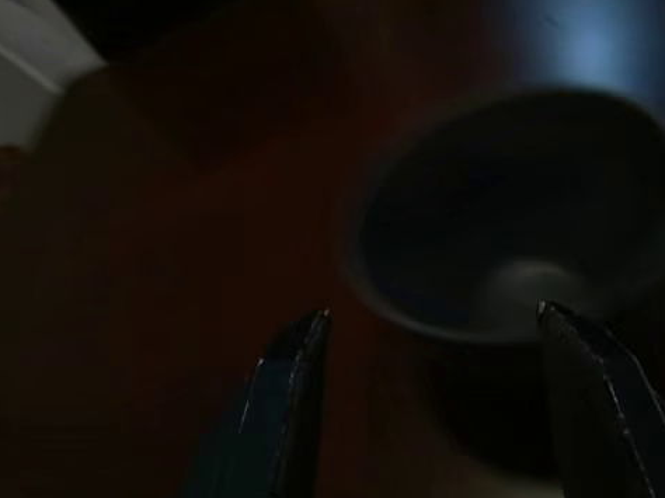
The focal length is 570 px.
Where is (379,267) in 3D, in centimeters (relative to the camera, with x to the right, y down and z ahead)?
(1.5, 0.6, 18.4)

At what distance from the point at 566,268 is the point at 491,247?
1.11 inches

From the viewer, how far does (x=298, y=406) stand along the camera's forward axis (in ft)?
0.25

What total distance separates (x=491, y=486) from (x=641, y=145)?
0.12 meters

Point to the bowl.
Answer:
(528, 205)

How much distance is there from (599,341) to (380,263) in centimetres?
10.5

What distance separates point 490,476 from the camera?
173 millimetres

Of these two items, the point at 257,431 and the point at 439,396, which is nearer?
the point at 257,431

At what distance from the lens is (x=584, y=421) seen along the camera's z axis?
3.12 inches

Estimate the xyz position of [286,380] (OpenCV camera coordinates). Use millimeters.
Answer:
(-6, 18, 80)

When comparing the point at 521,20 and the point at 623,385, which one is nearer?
the point at 623,385

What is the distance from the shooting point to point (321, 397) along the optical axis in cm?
9.7

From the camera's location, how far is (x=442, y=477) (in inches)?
7.07

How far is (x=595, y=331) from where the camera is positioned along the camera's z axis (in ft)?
0.29

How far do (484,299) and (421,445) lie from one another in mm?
58

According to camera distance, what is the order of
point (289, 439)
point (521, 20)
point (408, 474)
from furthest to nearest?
point (521, 20), point (408, 474), point (289, 439)

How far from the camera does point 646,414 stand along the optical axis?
0.228 feet

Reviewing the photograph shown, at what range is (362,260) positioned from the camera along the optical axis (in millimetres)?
177
